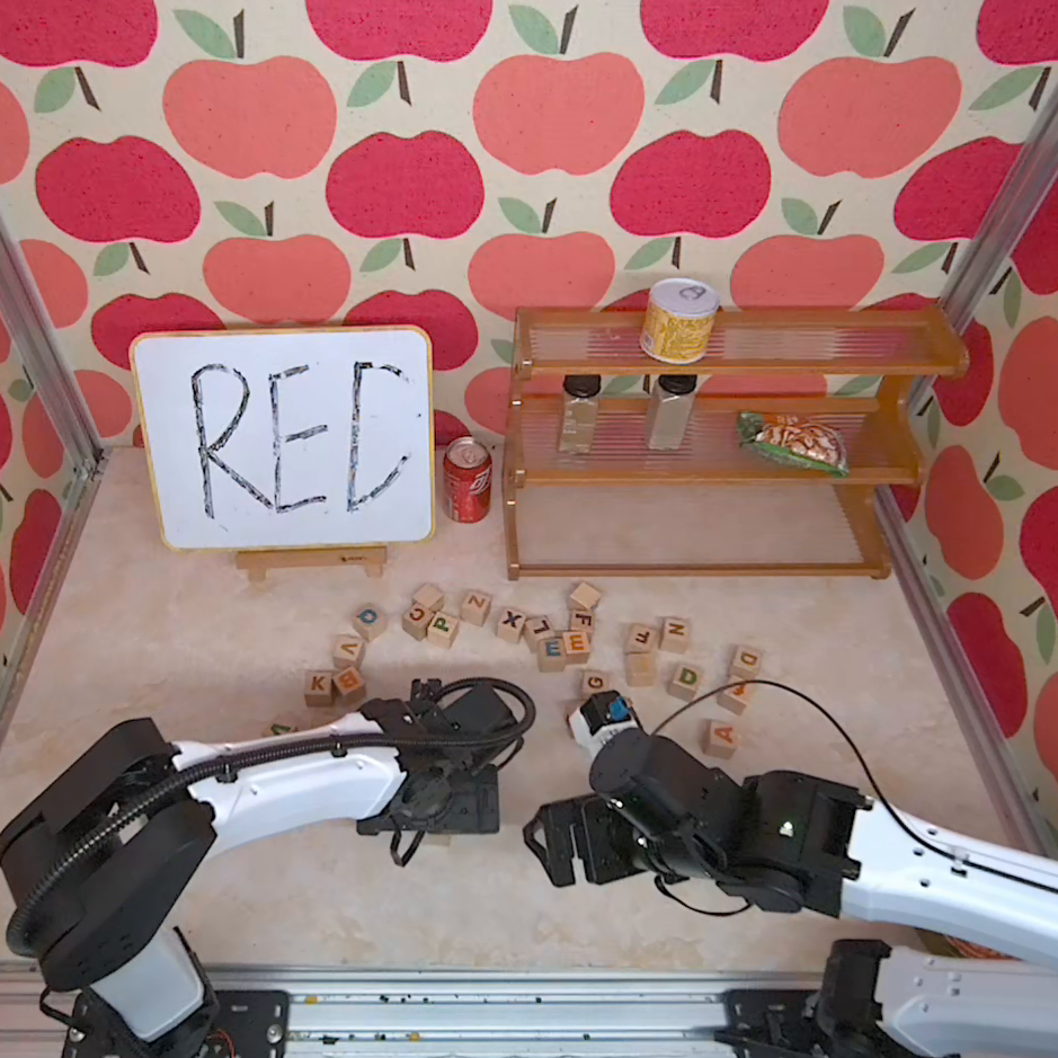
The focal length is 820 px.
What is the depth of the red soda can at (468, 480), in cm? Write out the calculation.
Actual size: about 12.2 cm
Edges: (468, 436), (468, 523)
Apparent size = 523 - 436 = 87 px
Distance = focal length * actual size / apparent size = 820 * 12.2 / 87 = 115.0 cm
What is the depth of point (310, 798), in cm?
53.7
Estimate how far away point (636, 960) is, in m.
0.797
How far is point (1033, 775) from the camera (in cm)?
94.0
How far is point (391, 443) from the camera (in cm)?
99.3
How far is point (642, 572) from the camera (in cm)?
106.4
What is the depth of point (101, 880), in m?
0.446
